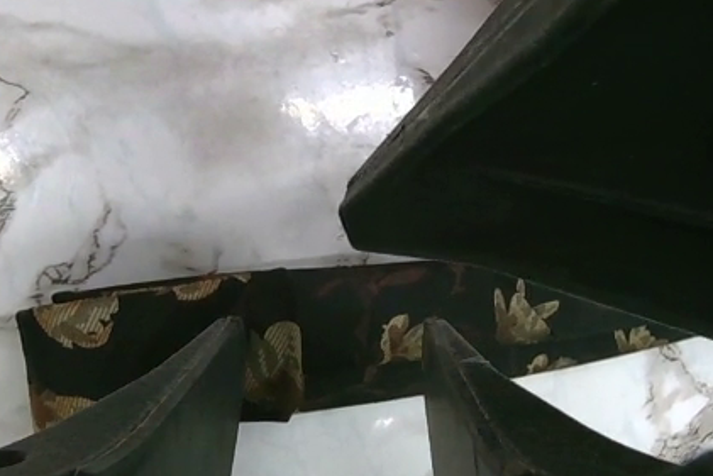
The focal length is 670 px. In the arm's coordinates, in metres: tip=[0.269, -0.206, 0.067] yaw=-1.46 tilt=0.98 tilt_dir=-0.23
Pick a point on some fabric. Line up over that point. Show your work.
Fabric: pixel (332, 331)
Where the gripper would land: (309, 332)
Offset right in the picture: about 0.019 m
Offset up in the picture: about -0.003 m
Picture right, in the arm's axes = (cos(yaw), sin(yaw)) = (cos(-1.46), sin(-1.46)) = (0.111, -0.994)
Picture up, in the arm's axes = (-sin(yaw), cos(yaw)) = (0.994, 0.111)
Move = offset right * picture right + offset up * picture up = 0.019 * (0.111, -0.994) + (-0.003) * (0.994, 0.111) = (-0.001, -0.019) m
New position = tip + move = (0.269, -0.206) + (-0.001, -0.019) = (0.268, -0.225) m
Distance to move = sqrt((-0.001)^2 + (-0.019)^2) = 0.019 m
Lined up already (within 0.02 m)? 0.019 < 0.02, so yes
